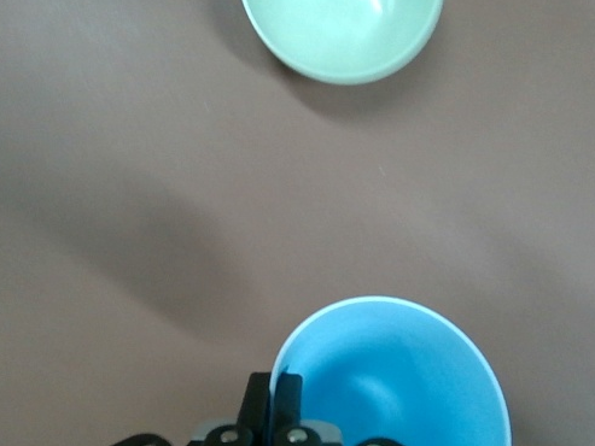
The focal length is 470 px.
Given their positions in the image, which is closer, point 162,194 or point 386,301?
point 386,301

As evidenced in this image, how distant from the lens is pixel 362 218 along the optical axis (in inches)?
14.69

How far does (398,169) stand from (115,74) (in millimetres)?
226

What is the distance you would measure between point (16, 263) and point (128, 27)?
0.194m

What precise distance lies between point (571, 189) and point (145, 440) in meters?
0.395

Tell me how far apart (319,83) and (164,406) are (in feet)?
0.922

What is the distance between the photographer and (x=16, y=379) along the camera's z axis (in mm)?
353

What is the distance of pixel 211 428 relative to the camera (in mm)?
122

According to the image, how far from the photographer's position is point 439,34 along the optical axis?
37.0 centimetres

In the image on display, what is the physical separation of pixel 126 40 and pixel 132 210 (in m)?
0.124

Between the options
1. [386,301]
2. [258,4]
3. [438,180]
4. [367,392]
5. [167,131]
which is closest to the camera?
[386,301]

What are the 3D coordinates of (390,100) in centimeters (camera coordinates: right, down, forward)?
(7.3, -9.6, 36.9)

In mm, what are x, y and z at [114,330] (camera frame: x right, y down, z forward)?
(-141, 84, 359)

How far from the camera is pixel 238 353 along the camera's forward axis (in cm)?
37.0

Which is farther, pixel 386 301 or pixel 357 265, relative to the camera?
pixel 357 265

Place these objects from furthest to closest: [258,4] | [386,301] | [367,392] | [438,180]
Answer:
1. [438,180]
2. [258,4]
3. [367,392]
4. [386,301]

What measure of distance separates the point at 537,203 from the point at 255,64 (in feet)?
0.841

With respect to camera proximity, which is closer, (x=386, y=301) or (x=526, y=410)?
(x=386, y=301)

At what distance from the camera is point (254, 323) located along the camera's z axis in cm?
37.0

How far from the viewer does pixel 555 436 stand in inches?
15.90

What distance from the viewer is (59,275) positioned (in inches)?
13.86

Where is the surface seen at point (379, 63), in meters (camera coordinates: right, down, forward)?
(0.056, -0.108, 0.321)

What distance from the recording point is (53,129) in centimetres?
34.6
